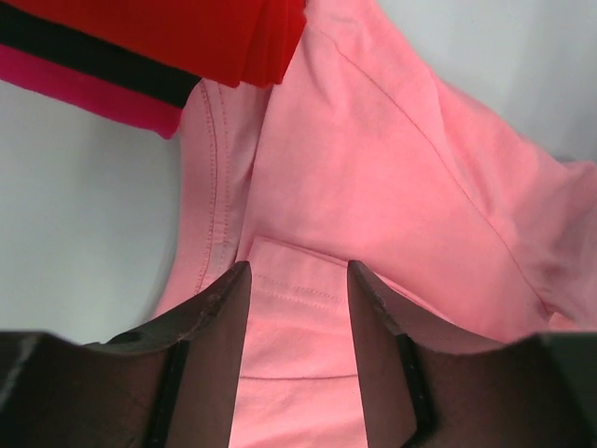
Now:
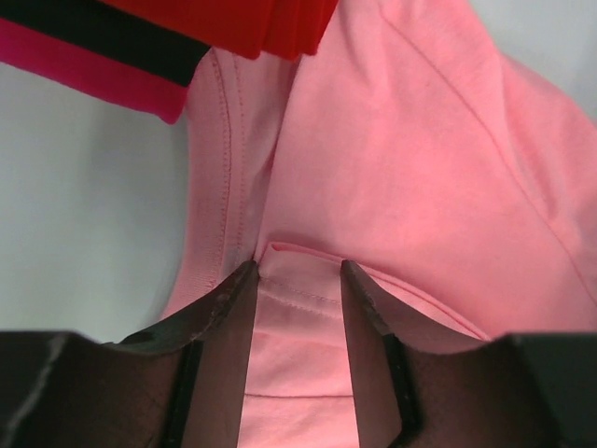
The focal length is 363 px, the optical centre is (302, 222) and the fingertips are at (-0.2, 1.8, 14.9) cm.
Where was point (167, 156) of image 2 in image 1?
[162, 167]
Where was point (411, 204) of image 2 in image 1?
[371, 205]
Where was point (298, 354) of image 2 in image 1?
[278, 339]
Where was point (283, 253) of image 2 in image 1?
[265, 250]
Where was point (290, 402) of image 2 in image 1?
[272, 383]
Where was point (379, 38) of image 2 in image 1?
[336, 69]
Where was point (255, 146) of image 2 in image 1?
[237, 158]
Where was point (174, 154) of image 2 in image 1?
[168, 165]
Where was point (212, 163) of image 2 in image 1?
[201, 173]
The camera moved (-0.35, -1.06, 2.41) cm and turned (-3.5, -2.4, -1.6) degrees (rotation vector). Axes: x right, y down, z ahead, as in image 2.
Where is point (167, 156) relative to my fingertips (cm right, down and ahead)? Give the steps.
Same point in image 1: (162, 167)
Lens distortion: small
Corrected for the turn = (162, 167) rotated by (3.5, 2.4, 1.6) degrees = (180, 141)
Parallax in y = 141 - 156 = -15 px
Pixels from centre = 141 - 222 = -81 px
Depth = (focal length · move down - pixels from centre · move ahead) / parallax = (363 · (-1.06) - (-81) · 2.41) / (-15) = (-384.78 - (-195.21)) / (-15) = -189.57 / (-15) = 12.6 cm
Right of the camera = (x - centre x) · depth / focal length = (167 - 302) · 12.6 / 363 = -4.7 cm
Down from the camera = (y - centre y) · depth / focal length = (156 - 222) · 12.6 / 363 = -2.3 cm
Offset = (right, down, depth) - fingertips = (-4.7, -2.3, 12.6) - (-0.2, 1.8, 14.9) = (-4.5, -4.1, -2.3) cm
If I closed now, would that point be between the fingertips? no
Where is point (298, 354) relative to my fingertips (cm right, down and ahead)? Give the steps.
Same point in image 1: (278, 339)
Lens distortion: small
Corrected for the turn = (278, 339) rotated by (3.5, 2.4, 1.6) degrees = (291, 314)
Parallax in y = 314 - 354 = -40 px
Pixels from centre = 314 - 222 = 92 px
Depth = (focal length · move down - pixels from centre · move ahead) / parallax = (363 · (-1.06) - 92 · 2.41) / (-40) = (-384.78 - 221.72) / (-40) = -606.5 / (-40) = 15.2 cm
Right of the camera = (x - centre x) · depth / focal length = (298 - 302) · 15.2 / 363 = -0.2 cm
Down from the camera = (y - centre y) · depth / focal length = (354 - 222) · 15.2 / 363 = 5.5 cm
Offset = (right, down, depth) - fingertips = (-0.2, 5.5, 15.2) - (-0.2, 1.8, 14.9) = (0.0, 3.7, 0.3) cm
If I closed now, would that point be between the fingertips? no
